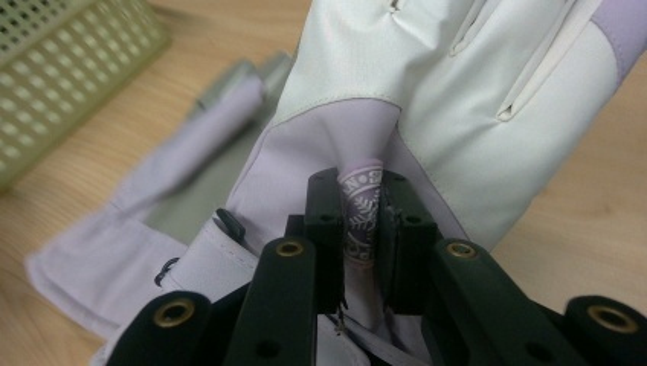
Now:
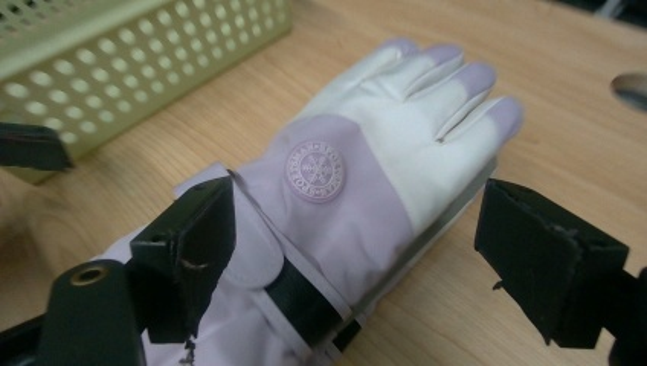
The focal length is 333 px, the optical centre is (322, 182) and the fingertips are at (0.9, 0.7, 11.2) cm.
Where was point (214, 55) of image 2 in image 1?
[100, 79]
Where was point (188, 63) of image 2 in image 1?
[77, 90]
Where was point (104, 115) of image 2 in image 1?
[9, 151]
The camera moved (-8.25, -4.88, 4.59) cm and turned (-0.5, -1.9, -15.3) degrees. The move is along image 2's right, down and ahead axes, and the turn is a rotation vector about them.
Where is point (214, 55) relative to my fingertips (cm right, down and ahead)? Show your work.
In image 1: (100, 79)
Lens distortion: small
With the camera's turn undone = (100, 79) rotated by (0.5, 1.9, 15.3) degrees = (149, 25)
Parallax in x = 149 - 214 = -65 px
Pixels from centre = 149 - 322 = -173 px
Depth = (focal length * move right - pixels from centre * move ahead) / parallax = (333 * (-8.25) - (-173) * 4.59) / (-65) = (-2747.25 - (-794.07)) / (-65) = -1953.18 / (-65) = 30.0 cm
Right of the camera = (x - centre x) * depth / focal length = (214 - 322) * 30.0 / 333 = -9.7 cm
Down from the camera = (y - centre y) * depth / focal length = (55 - 182) * 30.0 / 333 = -11.4 cm
From the fingertips = (right, down, depth) - fingertips = (-9.7, -11.4, 30.0) - (0.9, 0.7, 11.2) = (-10.6, -12.1, 18.8) cm
Would the fingertips close on that exact spot? no
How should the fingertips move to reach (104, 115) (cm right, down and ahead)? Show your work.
In image 1: (9, 151)
Lens distortion: small
With the camera's turn undone = (9, 151) rotated by (0.5, 1.9, 15.3) degrees = (47, 71)
Parallax in x = 47 - 104 = -57 px
Pixels from centre = 47 - 322 = -275 px
Depth = (focal length * move right - pixels from centre * move ahead) / parallax = (333 * (-8.25) - (-275) * 4.59) / (-57) = (-2747.25 - (-1262.25)) / (-57) = -1485 / (-57) = 26.1 cm
Right of the camera ~ -17.3 cm
Down from the camera ~ -5.4 cm
From the fingertips = (right, down, depth) - fingertips = (-17.3, -5.4, 26.1) - (0.9, 0.7, 11.2) = (-18.2, -6.1, 14.9) cm
Would the fingertips close on that exact spot? no
